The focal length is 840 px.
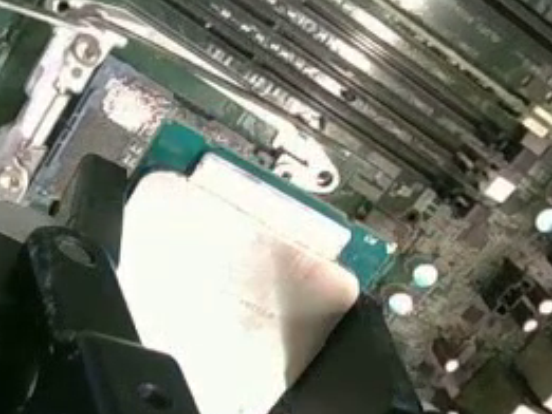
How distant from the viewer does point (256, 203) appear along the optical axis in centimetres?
13.8

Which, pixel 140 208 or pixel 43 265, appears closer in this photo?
pixel 43 265

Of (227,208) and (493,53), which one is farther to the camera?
(493,53)

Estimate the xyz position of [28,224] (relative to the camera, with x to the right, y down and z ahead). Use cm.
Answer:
(-3.7, 0.3, 12.2)

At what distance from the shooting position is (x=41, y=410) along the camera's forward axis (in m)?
0.09

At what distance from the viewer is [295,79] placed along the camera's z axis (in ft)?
0.84

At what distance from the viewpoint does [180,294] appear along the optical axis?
0.14 metres

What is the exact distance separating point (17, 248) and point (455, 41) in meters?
0.18

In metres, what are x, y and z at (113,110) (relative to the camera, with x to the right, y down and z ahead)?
(-0.049, -0.028, 0.250)

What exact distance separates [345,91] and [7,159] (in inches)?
4.07

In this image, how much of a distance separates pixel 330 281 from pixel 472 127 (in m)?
0.14

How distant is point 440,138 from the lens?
0.879 ft

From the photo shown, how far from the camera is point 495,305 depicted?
29.3cm

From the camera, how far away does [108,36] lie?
0.24 m

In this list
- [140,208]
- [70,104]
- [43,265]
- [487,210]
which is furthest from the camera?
[487,210]

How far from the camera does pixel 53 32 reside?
230mm

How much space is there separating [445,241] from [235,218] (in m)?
0.16
